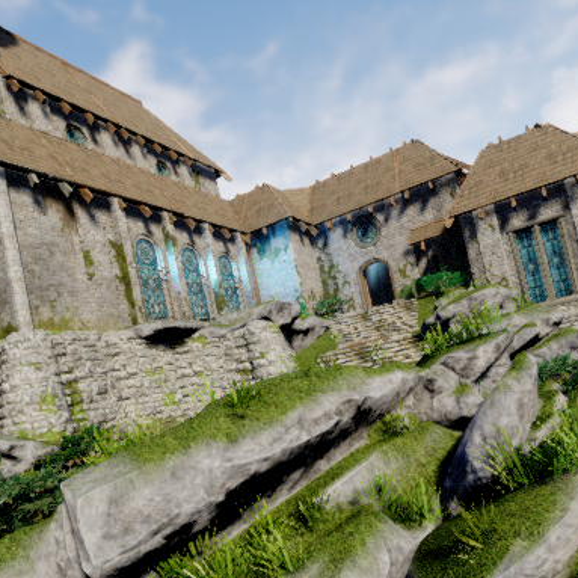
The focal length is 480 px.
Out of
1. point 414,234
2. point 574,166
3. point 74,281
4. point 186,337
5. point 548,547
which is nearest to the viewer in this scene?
point 548,547

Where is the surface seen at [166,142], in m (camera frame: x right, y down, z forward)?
(-7.44, -8.62, 30.91)

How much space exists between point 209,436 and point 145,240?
16470 millimetres

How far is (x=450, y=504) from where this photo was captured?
7223 mm

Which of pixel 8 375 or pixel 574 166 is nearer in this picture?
pixel 8 375

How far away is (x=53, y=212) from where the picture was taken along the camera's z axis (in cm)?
1846

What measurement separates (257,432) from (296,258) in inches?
836

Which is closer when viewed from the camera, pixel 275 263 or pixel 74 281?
pixel 74 281

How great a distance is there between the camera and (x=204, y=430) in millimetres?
7662

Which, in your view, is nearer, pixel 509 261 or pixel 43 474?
pixel 43 474

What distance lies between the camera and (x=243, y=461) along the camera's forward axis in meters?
7.26

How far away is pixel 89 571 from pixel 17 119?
837 inches

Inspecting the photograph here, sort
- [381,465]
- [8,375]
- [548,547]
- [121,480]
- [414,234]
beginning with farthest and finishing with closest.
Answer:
[414,234] → [8,375] → [381,465] → [121,480] → [548,547]

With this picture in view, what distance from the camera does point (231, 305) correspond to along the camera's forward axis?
26280mm

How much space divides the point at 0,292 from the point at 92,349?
347 cm

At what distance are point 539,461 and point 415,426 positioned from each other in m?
3.23

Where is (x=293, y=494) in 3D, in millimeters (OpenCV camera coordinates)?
(77, 3677, 8177)

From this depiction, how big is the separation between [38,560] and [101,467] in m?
1.61

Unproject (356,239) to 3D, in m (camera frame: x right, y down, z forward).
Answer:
(4.04, -2.78, 29.70)

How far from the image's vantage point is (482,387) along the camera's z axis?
392 inches

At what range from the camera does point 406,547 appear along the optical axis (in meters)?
6.55

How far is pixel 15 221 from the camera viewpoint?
55.7 feet

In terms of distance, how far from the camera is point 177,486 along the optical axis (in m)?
6.93
